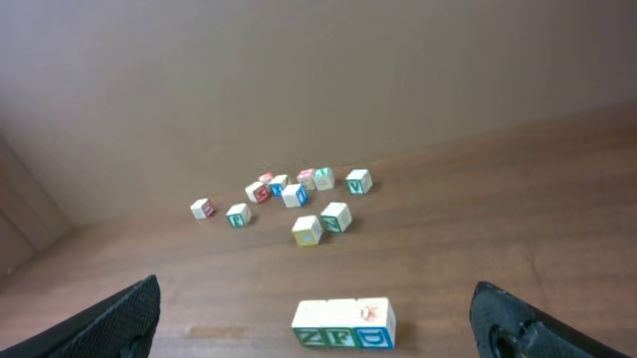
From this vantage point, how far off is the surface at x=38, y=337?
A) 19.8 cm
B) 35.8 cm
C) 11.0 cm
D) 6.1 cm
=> D
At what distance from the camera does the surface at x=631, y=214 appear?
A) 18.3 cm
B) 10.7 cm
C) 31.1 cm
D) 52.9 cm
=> C
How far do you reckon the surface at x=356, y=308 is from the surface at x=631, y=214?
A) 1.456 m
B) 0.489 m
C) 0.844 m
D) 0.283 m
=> D
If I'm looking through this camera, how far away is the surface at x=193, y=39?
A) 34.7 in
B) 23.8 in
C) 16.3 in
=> B
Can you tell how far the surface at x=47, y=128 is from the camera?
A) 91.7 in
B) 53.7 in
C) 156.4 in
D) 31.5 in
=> D
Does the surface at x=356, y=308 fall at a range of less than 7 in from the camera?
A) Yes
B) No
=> B
